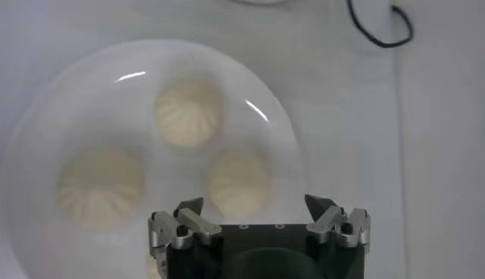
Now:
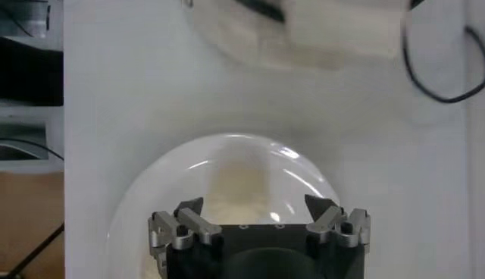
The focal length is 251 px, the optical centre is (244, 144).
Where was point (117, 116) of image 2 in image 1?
[42, 12]
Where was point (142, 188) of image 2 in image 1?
[70, 90]
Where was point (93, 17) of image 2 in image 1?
out of view
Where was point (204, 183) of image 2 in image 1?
[148, 98]
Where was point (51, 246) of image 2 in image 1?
out of view
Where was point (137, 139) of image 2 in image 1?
[68, 42]
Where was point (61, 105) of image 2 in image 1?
out of view
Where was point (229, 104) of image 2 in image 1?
[178, 25]
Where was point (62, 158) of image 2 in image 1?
out of view
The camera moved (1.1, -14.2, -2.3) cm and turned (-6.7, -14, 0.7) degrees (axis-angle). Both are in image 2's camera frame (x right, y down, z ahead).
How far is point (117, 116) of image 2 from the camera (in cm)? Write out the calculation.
Same point in image 1: (42, 12)
Lens distortion: small
Without the rotation = (42, 12) rotated by (6.7, 14, -0.7) degrees = (117, -2)
Shift in y = -2 - 116 = -118 px
Pixels from centre = -2 - 144 = -146 px
Depth = (focal length * move down - pixels from centre * move ahead) / shift = (251 * (-14.2) - (-146) * (-2.3)) / (-118) = (-3564.2 - 335.8) / (-118) = -3900 / (-118) = 33.1 cm
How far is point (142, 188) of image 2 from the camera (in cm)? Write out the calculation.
Same point in image 1: (70, 90)
Lens distortion: small
Without the rotation = (70, 90) rotated by (6.7, 14, -0.7) degrees = (145, 69)
Shift in y = 69 - 188 = -119 px
Pixels from centre = 69 - 144 = -75 px
Depth = (focal length * move down - pixels from centre * move ahead) / shift = (251 * (-14.2) - (-75) * (-2.3)) / (-119) = (-3564.2 - 172.5) / (-119) = -3736.7 / (-119) = 31.4 cm
